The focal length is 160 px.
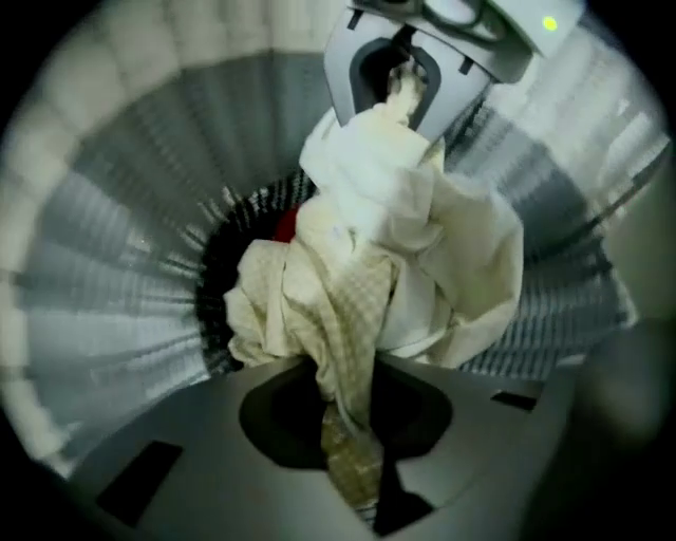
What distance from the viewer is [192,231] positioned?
0.12m

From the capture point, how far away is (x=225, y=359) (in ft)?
0.45

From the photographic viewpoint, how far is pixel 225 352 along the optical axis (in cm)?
14.2

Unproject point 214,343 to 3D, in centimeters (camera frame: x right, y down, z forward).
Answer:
(-12.9, 7.6, 13.2)

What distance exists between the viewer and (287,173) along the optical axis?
0.621 feet

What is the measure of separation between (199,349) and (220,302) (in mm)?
54

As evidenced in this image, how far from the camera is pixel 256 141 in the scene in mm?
128

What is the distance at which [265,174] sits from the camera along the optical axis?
0.558ft

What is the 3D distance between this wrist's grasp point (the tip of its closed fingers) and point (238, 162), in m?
0.21

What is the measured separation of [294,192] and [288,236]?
68mm

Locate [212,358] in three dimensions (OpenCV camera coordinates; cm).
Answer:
(-12.7, 8.8, 12.3)

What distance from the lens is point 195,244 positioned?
0.13 m

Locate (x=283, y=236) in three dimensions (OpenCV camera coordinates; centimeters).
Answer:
(-7.0, -4.4, 19.4)

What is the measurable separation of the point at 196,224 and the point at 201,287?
0.07 metres

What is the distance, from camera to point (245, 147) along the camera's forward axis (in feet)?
0.41

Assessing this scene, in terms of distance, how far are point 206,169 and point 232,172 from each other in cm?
3.3

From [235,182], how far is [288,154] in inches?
2.85

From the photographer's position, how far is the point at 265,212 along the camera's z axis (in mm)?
198

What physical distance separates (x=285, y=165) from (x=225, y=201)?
87 mm
